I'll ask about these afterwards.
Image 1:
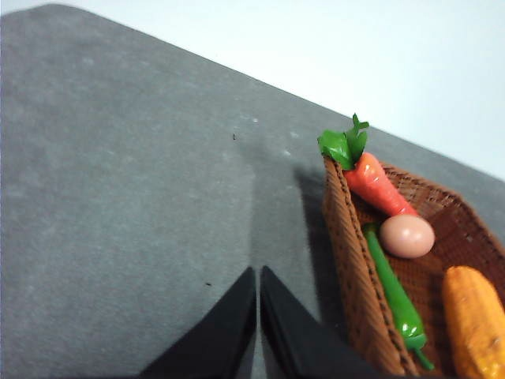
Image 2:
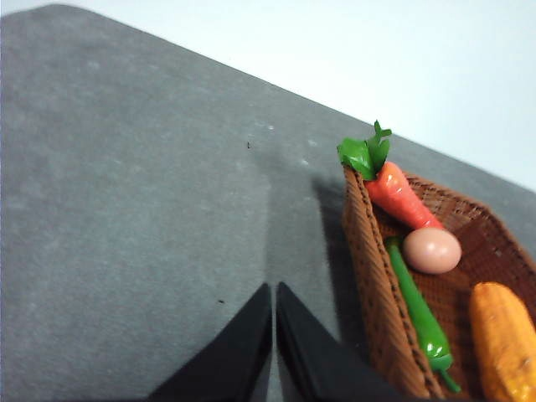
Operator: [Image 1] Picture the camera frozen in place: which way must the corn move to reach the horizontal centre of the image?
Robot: Left.
